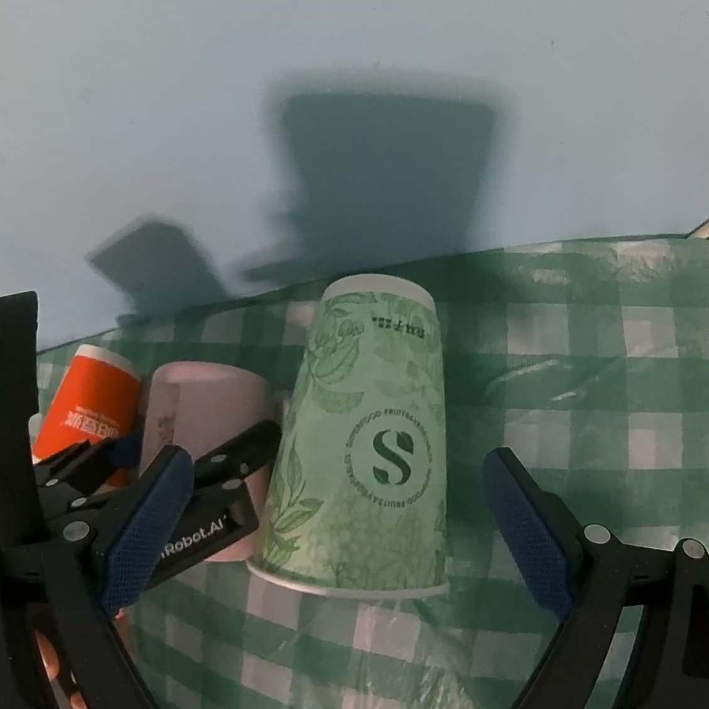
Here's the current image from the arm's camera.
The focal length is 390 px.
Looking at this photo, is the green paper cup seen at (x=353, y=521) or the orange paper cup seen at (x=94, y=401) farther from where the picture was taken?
It's the orange paper cup.
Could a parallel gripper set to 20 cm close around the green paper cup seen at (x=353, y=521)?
Yep.
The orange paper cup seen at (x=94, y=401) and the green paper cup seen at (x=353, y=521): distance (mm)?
That's roughly 206 mm.
